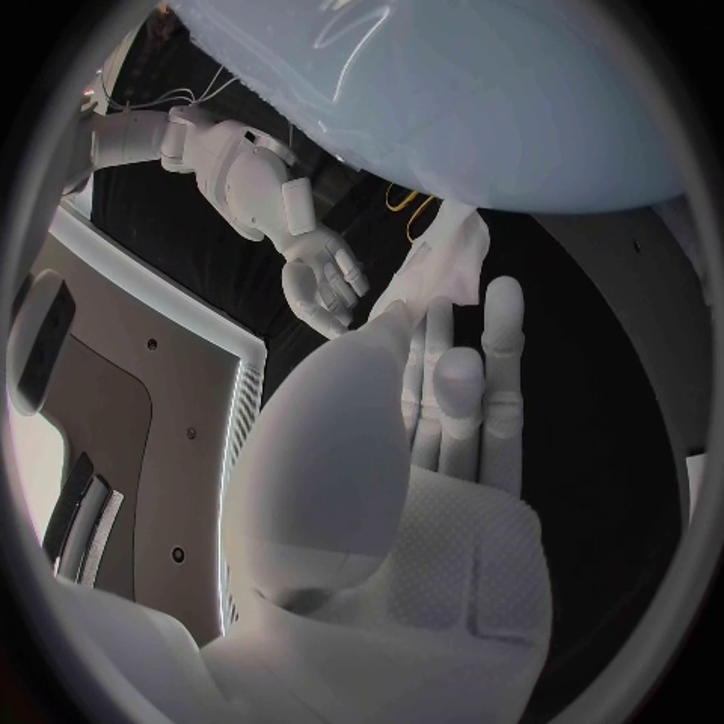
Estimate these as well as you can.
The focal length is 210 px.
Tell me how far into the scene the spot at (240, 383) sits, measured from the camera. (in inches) 47.7
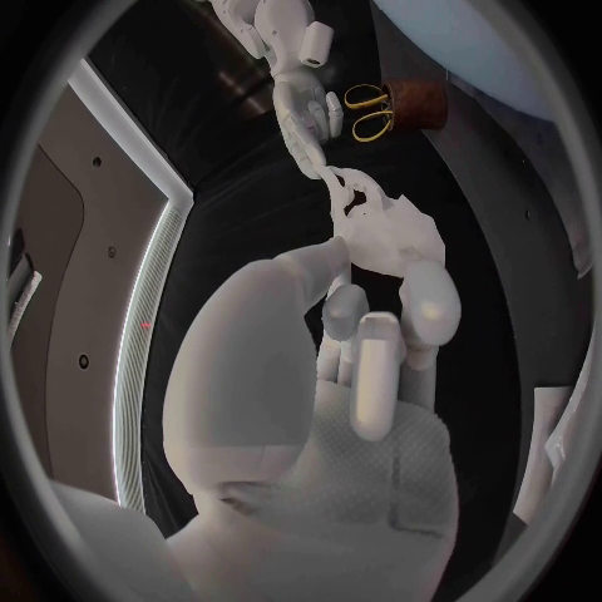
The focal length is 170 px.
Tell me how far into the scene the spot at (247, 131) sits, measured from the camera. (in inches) 31.4
